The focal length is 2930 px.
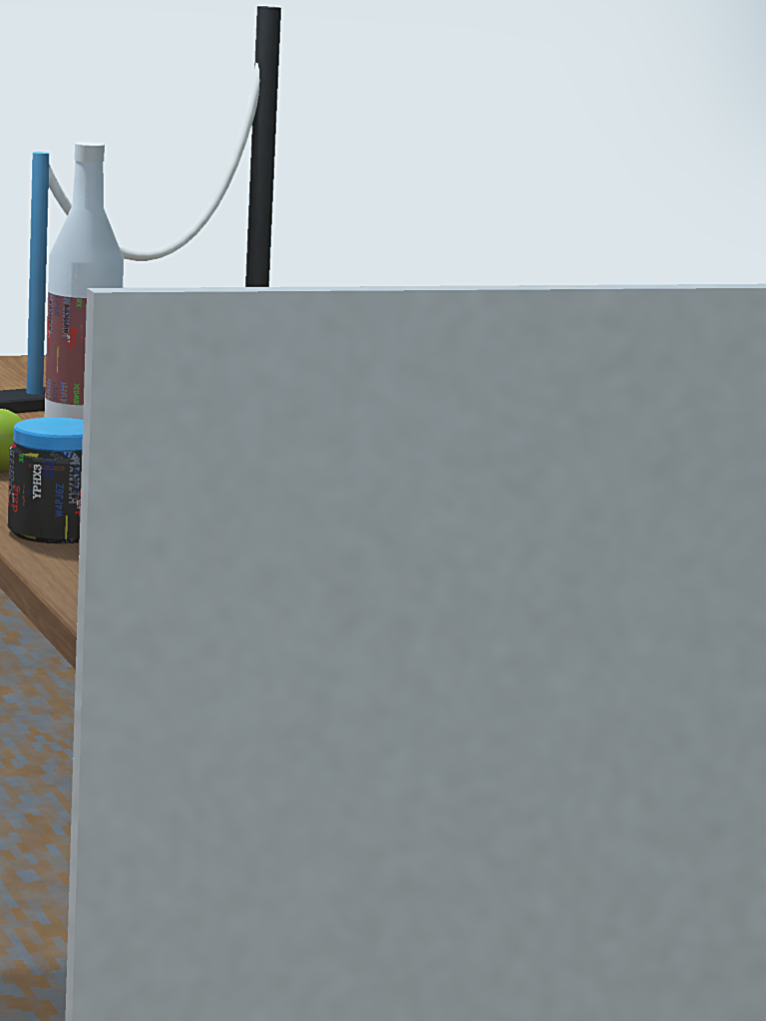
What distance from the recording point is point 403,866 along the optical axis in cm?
238.0

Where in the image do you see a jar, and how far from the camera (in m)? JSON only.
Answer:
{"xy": [46, 480], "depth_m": 2.557}

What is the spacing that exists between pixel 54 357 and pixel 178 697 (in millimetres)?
782

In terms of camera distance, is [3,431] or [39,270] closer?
[3,431]

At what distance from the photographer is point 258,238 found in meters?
3.269

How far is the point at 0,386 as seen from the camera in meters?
3.257

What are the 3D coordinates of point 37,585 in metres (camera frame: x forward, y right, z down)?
(2.434, -0.287, 0.062)

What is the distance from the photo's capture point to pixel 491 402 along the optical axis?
2311 mm

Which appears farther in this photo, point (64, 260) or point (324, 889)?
point (64, 260)

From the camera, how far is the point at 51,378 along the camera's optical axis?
2.984m

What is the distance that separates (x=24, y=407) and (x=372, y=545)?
90.8 centimetres

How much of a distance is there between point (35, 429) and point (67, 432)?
0.096 feet

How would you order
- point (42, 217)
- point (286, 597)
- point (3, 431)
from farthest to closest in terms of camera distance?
point (42, 217) → point (3, 431) → point (286, 597)

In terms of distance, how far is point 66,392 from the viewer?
2.975 m

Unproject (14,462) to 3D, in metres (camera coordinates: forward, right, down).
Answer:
(2.573, -0.323, -0.042)

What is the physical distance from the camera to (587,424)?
7.695 ft

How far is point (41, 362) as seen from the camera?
10.306 ft

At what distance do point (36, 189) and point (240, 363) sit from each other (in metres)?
0.933
